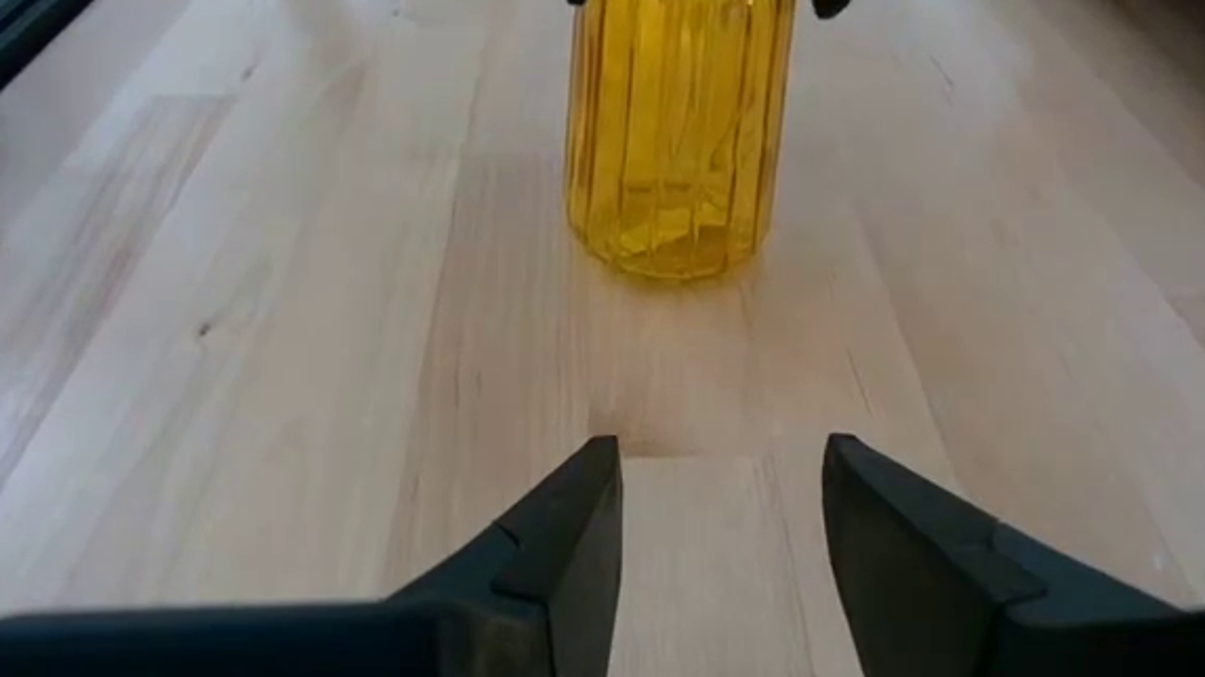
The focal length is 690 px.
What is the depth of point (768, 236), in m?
0.231
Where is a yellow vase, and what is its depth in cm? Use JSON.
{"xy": [682, 43], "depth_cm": 17.1}
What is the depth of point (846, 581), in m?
0.094
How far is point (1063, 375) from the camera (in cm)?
19.9
